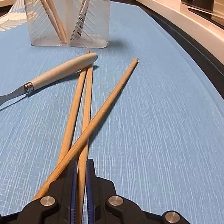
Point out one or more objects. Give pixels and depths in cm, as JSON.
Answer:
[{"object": "worktop", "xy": [185, 135], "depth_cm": 16.2}]

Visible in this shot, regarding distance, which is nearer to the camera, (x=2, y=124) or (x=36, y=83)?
(x=2, y=124)

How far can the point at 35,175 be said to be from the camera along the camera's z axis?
116 mm

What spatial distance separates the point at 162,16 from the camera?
0.497 metres

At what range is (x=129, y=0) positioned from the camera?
32.07 inches

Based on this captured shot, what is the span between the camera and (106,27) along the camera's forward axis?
279 mm

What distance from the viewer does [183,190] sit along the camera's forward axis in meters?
0.121

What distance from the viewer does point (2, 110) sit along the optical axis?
163mm

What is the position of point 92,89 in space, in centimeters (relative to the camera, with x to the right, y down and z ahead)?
(-2.1, -2.4, 20.0)

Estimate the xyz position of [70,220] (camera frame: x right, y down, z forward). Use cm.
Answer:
(-1.6, 4.6, 6.6)

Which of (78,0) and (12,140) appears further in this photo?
(78,0)

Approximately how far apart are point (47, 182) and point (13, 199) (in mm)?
27

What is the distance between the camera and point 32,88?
0.185 metres

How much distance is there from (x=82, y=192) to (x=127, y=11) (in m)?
0.588

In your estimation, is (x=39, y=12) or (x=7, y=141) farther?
(x=39, y=12)

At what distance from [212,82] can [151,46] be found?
124mm

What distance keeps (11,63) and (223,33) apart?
0.420 metres

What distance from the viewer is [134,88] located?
209 mm
